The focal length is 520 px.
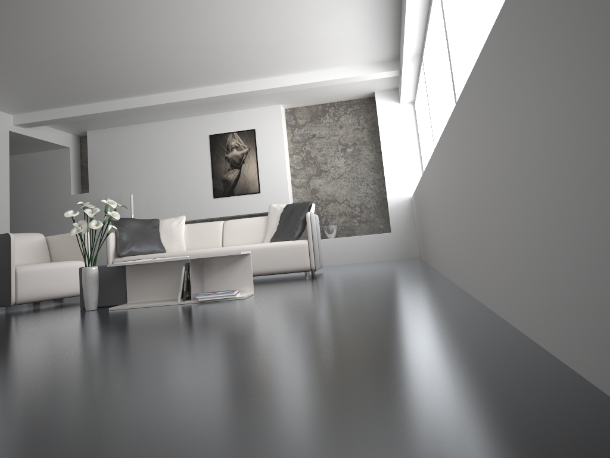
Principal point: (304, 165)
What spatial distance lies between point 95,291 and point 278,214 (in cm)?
253

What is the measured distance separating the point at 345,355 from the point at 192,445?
67cm

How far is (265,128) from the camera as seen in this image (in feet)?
26.6

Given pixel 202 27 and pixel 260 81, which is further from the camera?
pixel 260 81

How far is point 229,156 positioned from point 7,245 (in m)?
4.03

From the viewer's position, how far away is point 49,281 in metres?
4.63

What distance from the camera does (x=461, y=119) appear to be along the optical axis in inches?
87.0

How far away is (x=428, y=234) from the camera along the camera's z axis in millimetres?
5065

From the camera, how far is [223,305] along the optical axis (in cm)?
327

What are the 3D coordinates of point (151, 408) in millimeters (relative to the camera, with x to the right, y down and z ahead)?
(-331, 523, 1133)

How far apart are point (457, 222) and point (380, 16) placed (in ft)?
10.0

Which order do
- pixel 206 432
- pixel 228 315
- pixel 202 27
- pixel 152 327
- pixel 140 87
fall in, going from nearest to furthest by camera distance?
1. pixel 206 432
2. pixel 152 327
3. pixel 228 315
4. pixel 202 27
5. pixel 140 87

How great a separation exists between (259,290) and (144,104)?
385cm

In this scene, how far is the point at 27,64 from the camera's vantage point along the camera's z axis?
18.4 ft

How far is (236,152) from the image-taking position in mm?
8123

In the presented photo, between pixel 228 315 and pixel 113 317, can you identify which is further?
pixel 113 317

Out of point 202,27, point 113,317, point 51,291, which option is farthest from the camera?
point 202,27

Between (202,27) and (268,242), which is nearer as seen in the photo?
(202,27)

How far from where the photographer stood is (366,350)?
152 cm

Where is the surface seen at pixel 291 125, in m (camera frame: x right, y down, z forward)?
(-0.22, -0.64, 8.33)

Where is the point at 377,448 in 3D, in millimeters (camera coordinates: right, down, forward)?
(111, 429, 799)

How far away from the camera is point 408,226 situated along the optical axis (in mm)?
7549

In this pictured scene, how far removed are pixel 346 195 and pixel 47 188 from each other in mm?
4876
